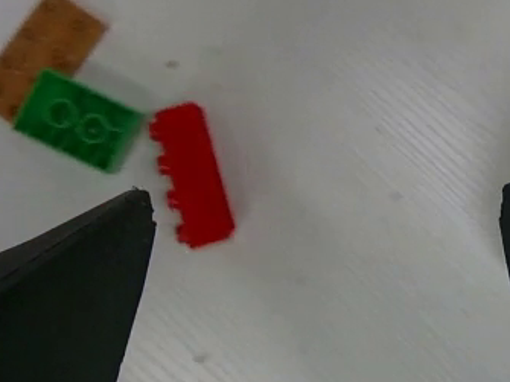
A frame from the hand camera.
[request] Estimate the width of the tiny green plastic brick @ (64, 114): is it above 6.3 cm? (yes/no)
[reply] No
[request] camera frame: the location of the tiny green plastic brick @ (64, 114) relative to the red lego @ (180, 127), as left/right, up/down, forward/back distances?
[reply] Left 5.4 cm, then up 0.5 cm, then forward 0.5 cm
